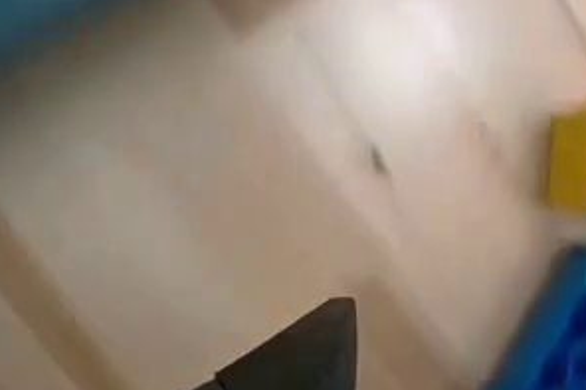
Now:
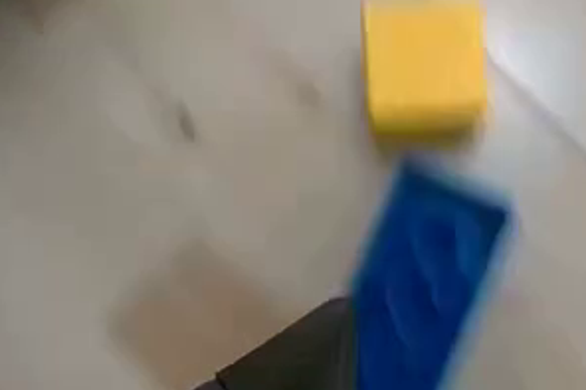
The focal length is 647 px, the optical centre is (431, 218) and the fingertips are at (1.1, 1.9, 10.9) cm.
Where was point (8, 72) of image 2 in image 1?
[200, 75]
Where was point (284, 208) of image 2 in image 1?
[457, 260]
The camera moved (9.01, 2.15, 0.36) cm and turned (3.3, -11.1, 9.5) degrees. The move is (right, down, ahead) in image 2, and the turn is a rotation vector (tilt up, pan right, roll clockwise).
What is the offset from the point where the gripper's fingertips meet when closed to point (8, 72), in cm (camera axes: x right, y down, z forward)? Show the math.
Match in image 1: (200, 75)
Lens distortion: small
Without the rotation = (200, 75) rotated by (-3.3, 11.1, -9.5) degrees = (319, 147)
Shift in x = 319 - 8 = 311 px
Pixels from centre = 319 - 431 = -112 px
Depth = (focal length * move right - pixels from centre * move ahead) / shift = (647 * 9.01 - (-112) * 0.36) / 311 = (5829.47 - (-40.32)) / 311 = 5869.79 / 311 = 18.9 cm
Right of the camera = (x - centre x) * depth / focal length = (8 - 431) * 18.9 / 647 = -12.4 cm
Down from the camera = (y - centre y) * depth / focal length = (72 - 218) * 18.9 / 647 = -4.3 cm
From the fingertips = (right, down, depth) - fingertips = (-12.4, -4.3, 18.9) - (1.1, 1.9, 10.9) = (-13.5, -6.2, 8.0) cm
Would closing now pinch that exact spot? no
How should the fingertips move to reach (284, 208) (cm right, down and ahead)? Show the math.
Match in image 1: (457, 260)
Lens distortion: small
Without the rotation = (457, 260) rotated by (-3.3, 11.1, -9.5) degrees = (595, 284)
Shift in x = 595 - 284 = 311 px
Pixels from centre = 595 - 431 = 164 px
Depth = (focal length * move right - pixels from centre * move ahead) / shift = (647 * 9.01 - 164 * 0.36) / 311 = (5829.47 - 59.04) / 311 = 5770.43 / 311 = 18.6 cm
Right of the camera = (x - centre x) * depth / focal length = (284 - 431) * 18.6 / 647 = -4.2 cm
Down from the camera = (y - centre y) * depth / focal length = (208 - 218) * 18.6 / 647 = -0.3 cm
From the fingertips = (right, down, depth) - fingertips = (-4.2, -0.3, 18.6) - (1.1, 1.9, 10.9) = (-5.3, -2.2, 7.7) cm
Would closing now pinch that exact spot? no
